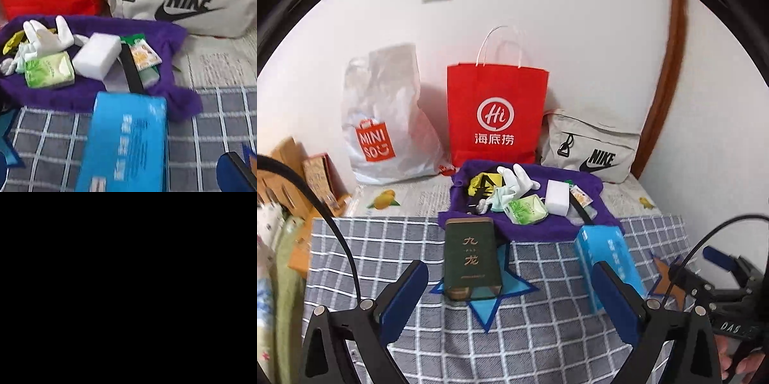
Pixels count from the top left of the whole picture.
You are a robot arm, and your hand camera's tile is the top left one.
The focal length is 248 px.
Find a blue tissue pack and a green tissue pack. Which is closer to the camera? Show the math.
Blue tissue pack: at (124, 161), depth ≈ 24.1 cm
Green tissue pack: at (48, 70), depth ≈ 37.8 cm
Comparison: 24.1 < 37.8
Closer: blue tissue pack
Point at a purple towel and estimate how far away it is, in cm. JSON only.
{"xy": [159, 33], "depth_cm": 45.1}
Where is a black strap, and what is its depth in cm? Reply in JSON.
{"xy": [131, 70], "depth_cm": 39.9}
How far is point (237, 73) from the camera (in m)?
0.402
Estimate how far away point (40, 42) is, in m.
0.386
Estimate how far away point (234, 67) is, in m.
0.415
